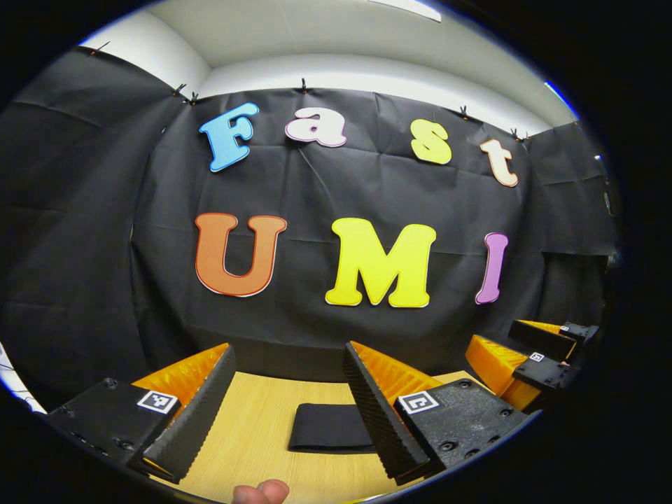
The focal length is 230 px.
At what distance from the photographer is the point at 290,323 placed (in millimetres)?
586

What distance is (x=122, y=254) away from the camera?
1.685 ft

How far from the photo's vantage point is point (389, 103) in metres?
0.71

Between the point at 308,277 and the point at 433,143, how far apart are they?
2.321ft

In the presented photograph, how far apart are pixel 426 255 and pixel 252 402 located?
764 mm

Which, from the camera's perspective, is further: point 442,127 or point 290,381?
point 442,127

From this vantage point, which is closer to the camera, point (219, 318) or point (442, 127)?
point (219, 318)

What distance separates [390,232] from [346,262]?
0.17 metres

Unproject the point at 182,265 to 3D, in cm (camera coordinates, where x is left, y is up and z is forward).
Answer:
(46.0, -4.6, 56.1)

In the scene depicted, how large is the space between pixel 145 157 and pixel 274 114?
0.55 m

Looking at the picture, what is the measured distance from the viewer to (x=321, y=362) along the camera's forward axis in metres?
0.58

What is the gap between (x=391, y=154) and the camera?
671 millimetres

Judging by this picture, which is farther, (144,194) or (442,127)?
(442,127)

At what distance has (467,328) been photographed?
0.64 metres

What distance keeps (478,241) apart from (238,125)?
3.118 feet

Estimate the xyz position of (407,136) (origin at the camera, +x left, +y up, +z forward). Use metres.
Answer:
(-0.276, 0.464, 0.685)

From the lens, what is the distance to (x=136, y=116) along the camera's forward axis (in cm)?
46.4

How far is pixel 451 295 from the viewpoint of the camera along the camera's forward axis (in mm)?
635

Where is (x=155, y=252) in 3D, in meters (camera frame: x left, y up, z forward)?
(0.574, 0.002, 0.547)

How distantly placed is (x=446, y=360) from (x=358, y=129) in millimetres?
939

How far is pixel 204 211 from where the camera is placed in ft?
1.93
